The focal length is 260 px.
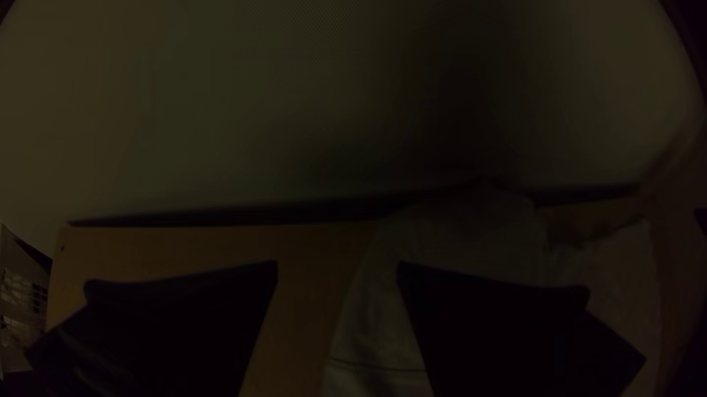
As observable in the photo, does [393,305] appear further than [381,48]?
Yes

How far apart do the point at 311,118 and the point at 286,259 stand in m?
0.110

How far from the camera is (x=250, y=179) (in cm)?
18.9

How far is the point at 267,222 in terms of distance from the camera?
0.213 m

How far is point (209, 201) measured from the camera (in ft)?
0.676

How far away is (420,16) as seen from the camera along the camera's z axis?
102 mm

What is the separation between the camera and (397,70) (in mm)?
128

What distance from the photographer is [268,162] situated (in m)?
0.177

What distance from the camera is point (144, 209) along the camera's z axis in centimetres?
20.5

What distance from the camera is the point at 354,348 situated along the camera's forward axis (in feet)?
0.499

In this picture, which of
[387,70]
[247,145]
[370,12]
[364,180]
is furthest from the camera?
[364,180]

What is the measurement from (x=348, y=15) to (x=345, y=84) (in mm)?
42

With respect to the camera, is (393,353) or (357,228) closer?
(393,353)

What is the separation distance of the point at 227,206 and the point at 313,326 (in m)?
0.125

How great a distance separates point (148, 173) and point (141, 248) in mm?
82

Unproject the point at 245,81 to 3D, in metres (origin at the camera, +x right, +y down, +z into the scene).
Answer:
(-0.052, -0.069, 0.127)

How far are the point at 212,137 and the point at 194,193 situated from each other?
0.067 meters

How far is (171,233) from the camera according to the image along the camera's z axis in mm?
203

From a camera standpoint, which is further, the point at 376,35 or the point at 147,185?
the point at 147,185

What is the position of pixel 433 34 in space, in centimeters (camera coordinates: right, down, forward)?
(5.2, -9.1, 11.0)

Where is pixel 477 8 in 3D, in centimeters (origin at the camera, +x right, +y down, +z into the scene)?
(7.8, -10.7, 9.4)

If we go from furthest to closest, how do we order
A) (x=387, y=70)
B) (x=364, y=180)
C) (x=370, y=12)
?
(x=364, y=180)
(x=387, y=70)
(x=370, y=12)

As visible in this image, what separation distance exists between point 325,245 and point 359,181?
5.8cm
